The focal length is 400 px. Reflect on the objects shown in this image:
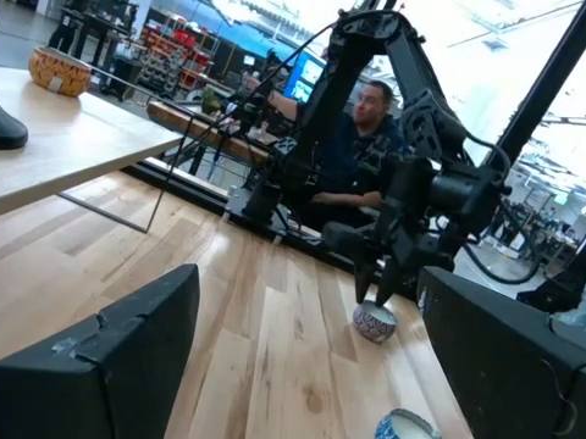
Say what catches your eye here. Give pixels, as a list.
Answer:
- person (365, 128)

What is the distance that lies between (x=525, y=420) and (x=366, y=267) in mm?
476

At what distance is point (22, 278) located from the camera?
1.179 feet

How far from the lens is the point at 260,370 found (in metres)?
0.397

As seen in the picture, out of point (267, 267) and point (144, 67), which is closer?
point (267, 267)

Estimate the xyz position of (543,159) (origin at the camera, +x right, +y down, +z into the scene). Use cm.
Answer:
(252.0, -60.7, 404.8)

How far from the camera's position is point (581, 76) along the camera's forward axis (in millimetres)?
3895

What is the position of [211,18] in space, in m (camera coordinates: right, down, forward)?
(-0.746, -1.838, 3.594)

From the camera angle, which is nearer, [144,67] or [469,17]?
[144,67]

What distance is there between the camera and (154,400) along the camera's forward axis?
0.073m

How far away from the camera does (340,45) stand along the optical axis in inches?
26.07

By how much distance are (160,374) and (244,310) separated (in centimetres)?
42.4

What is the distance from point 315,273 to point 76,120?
18.44 inches

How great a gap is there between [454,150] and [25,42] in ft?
15.112

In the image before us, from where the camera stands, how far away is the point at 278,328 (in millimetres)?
486

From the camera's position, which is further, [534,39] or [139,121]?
[534,39]

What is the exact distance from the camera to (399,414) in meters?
0.367

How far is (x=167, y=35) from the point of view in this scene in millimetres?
3602
